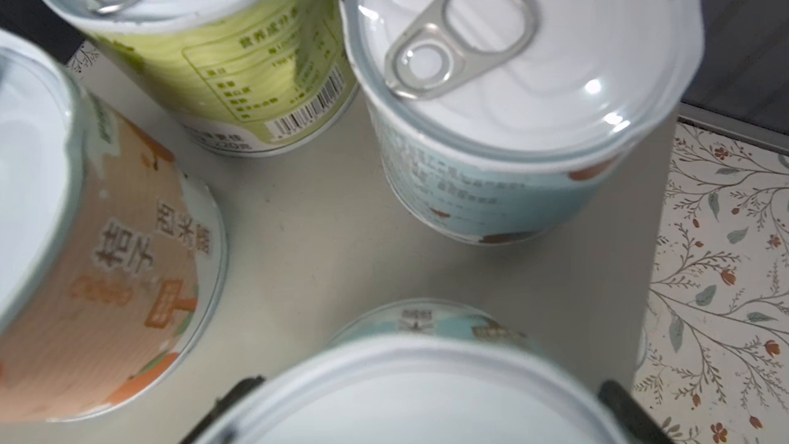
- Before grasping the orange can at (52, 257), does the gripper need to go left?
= Yep.
